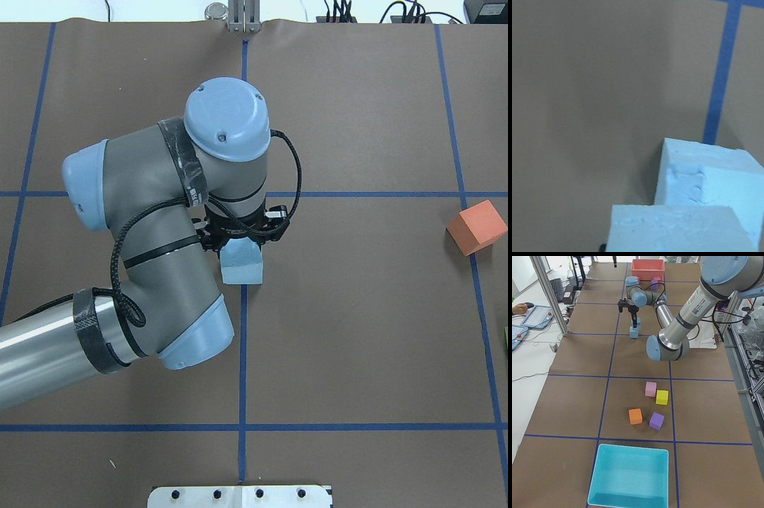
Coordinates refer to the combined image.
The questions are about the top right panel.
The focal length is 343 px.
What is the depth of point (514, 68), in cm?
25.0
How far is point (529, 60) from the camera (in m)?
0.25
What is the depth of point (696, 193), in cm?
19.5
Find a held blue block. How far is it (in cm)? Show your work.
Location: (673, 231)
Endpoints: (609, 228), (743, 228)
Span in pixels = 743 - 609 = 134 px
Real span ~ 5.5 cm
Depth = focal length * real span / span in pixels = 343 * 5.5 / 134 = 14.1 cm
